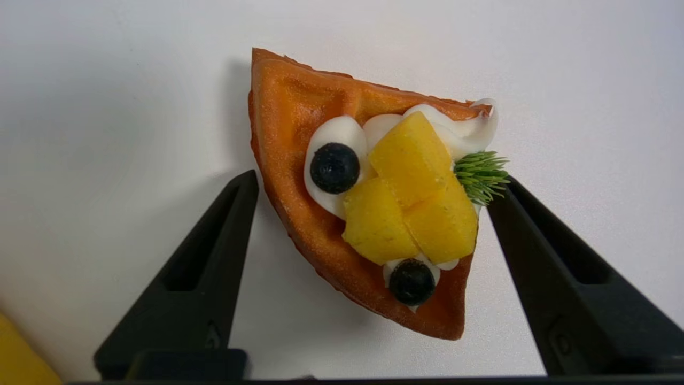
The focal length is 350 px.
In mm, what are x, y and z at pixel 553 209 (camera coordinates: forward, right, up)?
(155, 93, -6)

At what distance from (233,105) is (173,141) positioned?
2.6 cm

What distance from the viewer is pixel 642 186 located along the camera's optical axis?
16.3cm

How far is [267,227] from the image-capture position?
13.3 cm

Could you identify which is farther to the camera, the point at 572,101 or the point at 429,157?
the point at 572,101

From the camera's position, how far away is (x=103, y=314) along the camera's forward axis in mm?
123

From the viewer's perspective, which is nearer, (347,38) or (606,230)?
(347,38)

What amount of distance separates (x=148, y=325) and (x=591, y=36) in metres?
0.20

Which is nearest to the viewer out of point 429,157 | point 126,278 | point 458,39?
point 429,157

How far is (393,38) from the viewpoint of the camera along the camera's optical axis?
140 millimetres

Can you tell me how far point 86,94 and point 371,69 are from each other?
105 mm

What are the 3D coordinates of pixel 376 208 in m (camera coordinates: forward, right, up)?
(0.087, 0.007, -0.003)

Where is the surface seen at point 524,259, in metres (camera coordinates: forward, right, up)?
(0.091, 0.047, -0.016)

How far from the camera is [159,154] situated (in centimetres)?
12.5

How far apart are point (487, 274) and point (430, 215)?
81 millimetres

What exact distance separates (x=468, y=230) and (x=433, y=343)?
7.9 cm

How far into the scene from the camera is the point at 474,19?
0.15 m

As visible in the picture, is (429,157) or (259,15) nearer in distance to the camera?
(429,157)

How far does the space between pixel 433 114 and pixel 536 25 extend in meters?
0.09

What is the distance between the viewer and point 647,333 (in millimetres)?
62

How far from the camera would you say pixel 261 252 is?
0.13 metres

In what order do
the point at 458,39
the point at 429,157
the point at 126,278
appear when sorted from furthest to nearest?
the point at 458,39 → the point at 126,278 → the point at 429,157

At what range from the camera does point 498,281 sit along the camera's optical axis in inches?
5.94
